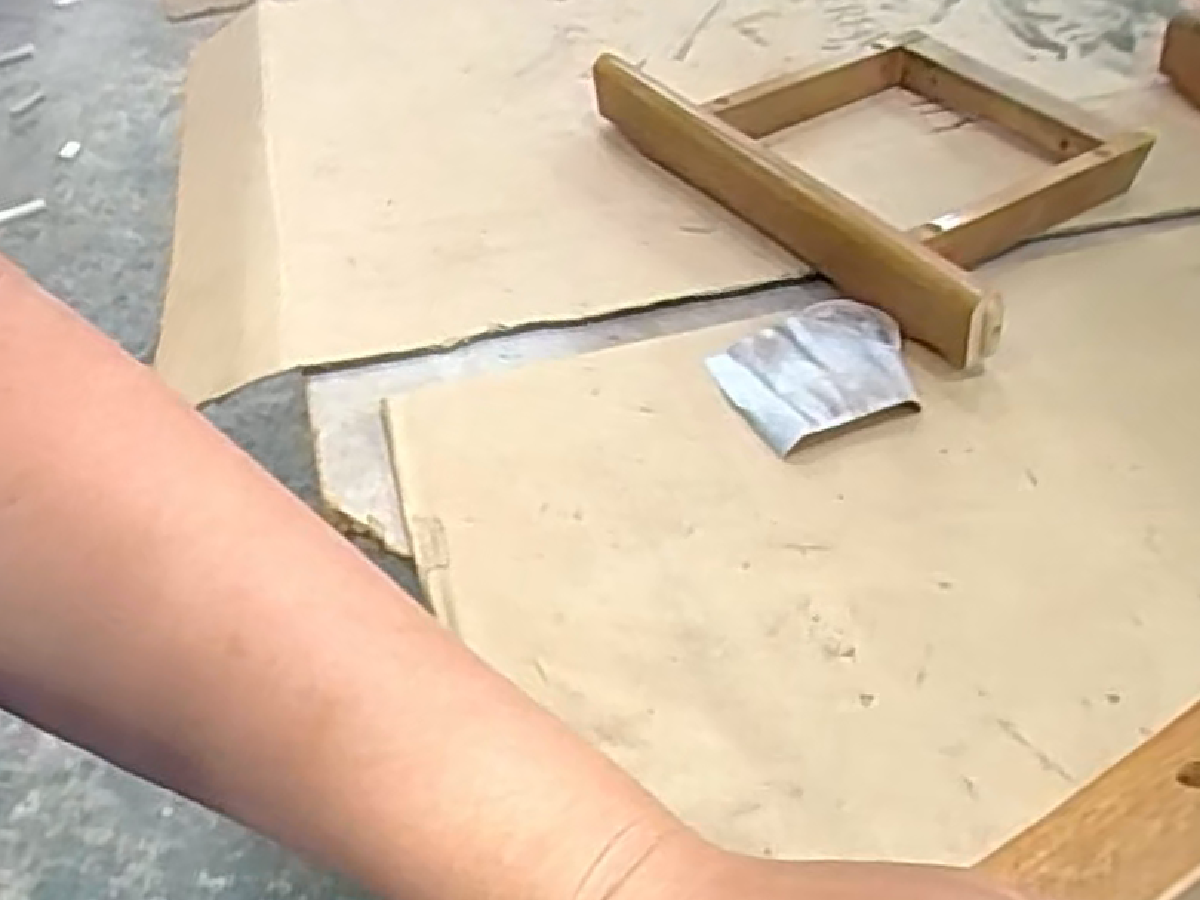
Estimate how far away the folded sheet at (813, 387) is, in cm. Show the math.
Edge pixels: (725, 398), (900, 333)
Physical size ≈ 13.4 cm
Size in the image = sqrt((900 - 725)^2 + (398 - 333)^2) = 187 px
Focal length ≈ 1130 px
Depth = focal length * physical size / size in the image = 1130 * 13.4 / 187 = 81.0 cm
